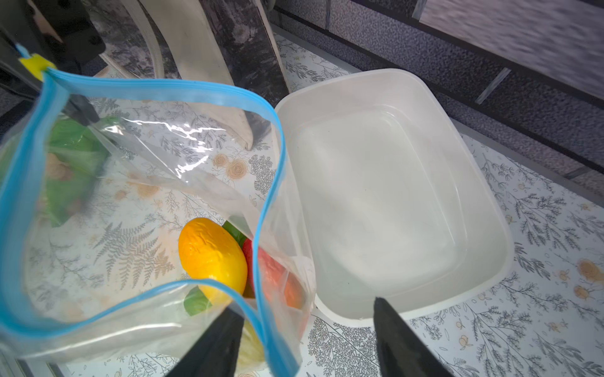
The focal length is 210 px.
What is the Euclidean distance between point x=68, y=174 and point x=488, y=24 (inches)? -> 29.2
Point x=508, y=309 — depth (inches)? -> 12.3
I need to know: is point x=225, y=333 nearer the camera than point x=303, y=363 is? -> Yes
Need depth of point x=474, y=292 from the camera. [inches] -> 10.0
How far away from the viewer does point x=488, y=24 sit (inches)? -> 13.1
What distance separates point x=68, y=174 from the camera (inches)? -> 14.6
